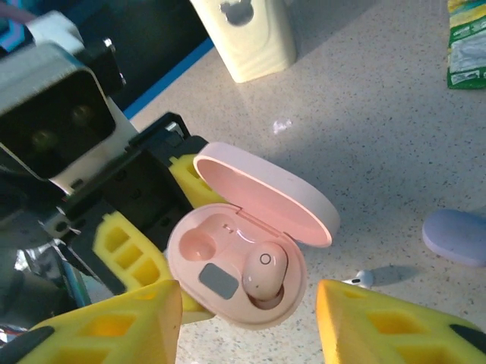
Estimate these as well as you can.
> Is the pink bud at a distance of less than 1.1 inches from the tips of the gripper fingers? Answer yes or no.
Yes
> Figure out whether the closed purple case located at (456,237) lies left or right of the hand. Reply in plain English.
Looks like right.
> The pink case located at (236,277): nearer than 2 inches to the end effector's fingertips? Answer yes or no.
Yes
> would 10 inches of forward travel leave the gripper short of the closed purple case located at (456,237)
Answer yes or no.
No
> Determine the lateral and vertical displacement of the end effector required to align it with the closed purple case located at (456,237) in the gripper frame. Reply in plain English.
You'd move 6.9 inches right and 3.0 inches down.
